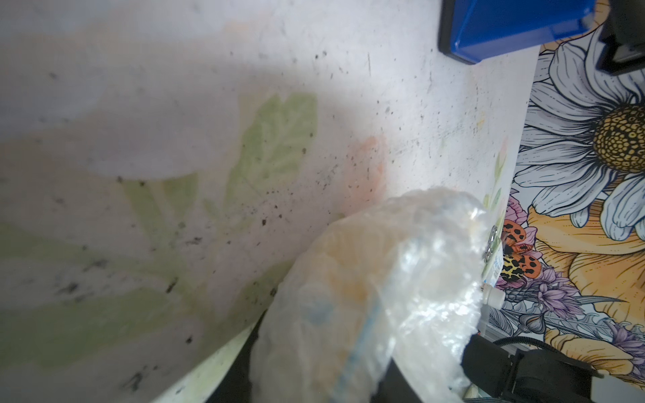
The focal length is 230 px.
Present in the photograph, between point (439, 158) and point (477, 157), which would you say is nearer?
point (439, 158)

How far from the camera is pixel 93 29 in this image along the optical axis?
0.05 metres

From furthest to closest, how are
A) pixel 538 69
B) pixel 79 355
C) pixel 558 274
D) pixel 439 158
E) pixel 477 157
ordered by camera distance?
pixel 558 274 > pixel 538 69 > pixel 477 157 > pixel 439 158 > pixel 79 355

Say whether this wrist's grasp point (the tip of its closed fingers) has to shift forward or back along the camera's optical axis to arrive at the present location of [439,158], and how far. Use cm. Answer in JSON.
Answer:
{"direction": "forward", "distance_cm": 9.2}

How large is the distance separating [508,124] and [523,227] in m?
0.31

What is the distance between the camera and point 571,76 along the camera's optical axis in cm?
39.2

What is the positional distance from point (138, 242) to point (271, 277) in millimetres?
50

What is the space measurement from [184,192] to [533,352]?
430 mm

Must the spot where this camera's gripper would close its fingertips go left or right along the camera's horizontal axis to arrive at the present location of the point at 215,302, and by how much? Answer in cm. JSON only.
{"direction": "left", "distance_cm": 3.7}

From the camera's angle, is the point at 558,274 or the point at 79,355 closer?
the point at 79,355

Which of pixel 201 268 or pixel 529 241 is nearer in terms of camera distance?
pixel 201 268

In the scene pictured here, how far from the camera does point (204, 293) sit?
0.261 ft

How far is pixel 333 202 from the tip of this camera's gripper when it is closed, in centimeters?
5.1

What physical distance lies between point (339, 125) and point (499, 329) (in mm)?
803

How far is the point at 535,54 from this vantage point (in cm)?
34.4

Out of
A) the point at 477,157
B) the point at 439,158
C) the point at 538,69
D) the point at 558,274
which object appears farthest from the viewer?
the point at 558,274

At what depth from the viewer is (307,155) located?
96 mm

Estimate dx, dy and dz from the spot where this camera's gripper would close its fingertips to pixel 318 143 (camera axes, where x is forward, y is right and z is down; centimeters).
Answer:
(0.2, 0.1, -7.2)

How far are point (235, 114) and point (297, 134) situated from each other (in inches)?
0.99

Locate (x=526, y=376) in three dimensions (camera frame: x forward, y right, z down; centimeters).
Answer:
(27.5, 25.6, 20.6)

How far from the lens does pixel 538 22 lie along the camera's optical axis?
11.7 cm

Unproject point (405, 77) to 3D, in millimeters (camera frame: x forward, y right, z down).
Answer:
(130, 52, -64)

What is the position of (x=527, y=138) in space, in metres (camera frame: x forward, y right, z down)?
(0.456, 0.429, -0.108)

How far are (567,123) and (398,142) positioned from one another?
50.3cm

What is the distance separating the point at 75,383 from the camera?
61 mm

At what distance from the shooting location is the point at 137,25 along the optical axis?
2.13 inches

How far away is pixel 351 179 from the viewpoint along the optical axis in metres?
0.12
